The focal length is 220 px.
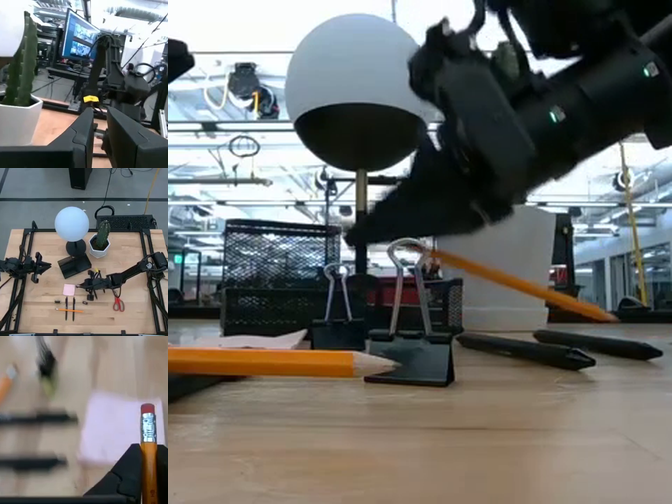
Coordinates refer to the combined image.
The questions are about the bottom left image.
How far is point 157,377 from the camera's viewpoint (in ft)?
0.793

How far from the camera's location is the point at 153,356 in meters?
0.268

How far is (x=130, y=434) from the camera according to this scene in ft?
0.634

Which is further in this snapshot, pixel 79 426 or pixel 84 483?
pixel 79 426

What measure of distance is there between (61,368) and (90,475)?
149 mm

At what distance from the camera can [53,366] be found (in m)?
0.242

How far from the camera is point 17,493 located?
178 millimetres

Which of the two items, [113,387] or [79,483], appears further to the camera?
[113,387]

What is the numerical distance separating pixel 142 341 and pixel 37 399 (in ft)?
0.551

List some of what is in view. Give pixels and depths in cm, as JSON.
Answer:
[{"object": "eraser", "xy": [147, 409], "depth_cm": 10.5}]

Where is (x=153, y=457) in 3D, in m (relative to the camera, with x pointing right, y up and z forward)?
(0.030, -0.016, 0.090)

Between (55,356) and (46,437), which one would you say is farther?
(55,356)

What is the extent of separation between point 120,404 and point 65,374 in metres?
0.084

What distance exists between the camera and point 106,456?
0.183 m

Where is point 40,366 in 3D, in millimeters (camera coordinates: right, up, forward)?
(-42, 54, 224)

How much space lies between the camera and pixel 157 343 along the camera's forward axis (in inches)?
11.36

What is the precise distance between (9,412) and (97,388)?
3.72 inches

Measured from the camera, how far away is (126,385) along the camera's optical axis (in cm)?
24.0
